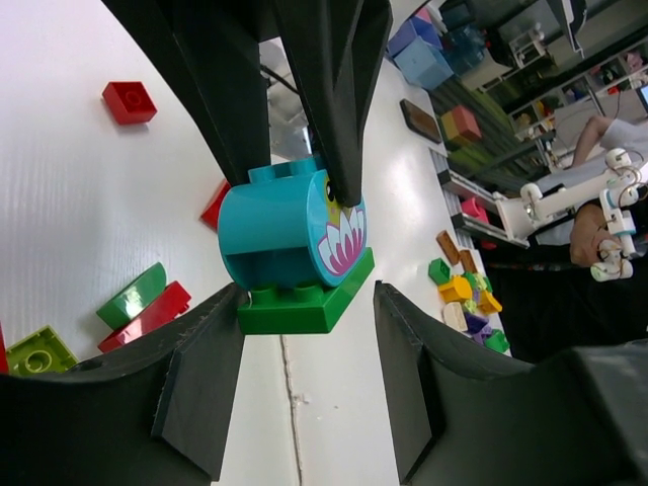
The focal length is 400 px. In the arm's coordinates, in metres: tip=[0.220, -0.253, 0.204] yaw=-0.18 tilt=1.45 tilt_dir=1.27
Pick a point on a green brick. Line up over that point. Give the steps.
Green brick: pixel (307, 309)
Where the gripper would land: (309, 292)
Offset right in the image ~ -0.016 m
Offset up in the image ~ -0.016 m
Image right, in the arm's axes = (cos(yaw), sin(yaw)) = (cos(-0.18), sin(-0.18)) = (0.984, -0.179)
Image up, in the arm's axes = (-sin(yaw), cos(yaw)) = (0.179, 0.984)
Move = offset right * image right + offset up * image up = -0.016 * (0.984, -0.179) + (-0.016) * (0.179, 0.984) = (-0.019, -0.013) m
Goal = tip + move = (0.220, -0.253) + (-0.019, -0.013) = (0.201, -0.266) m
Distance to move = sqrt((-0.019)**2 + (-0.013)**2) = 0.023 m
Lined up before the move (within 0.02 m)? 0.023 >= 0.02, so no
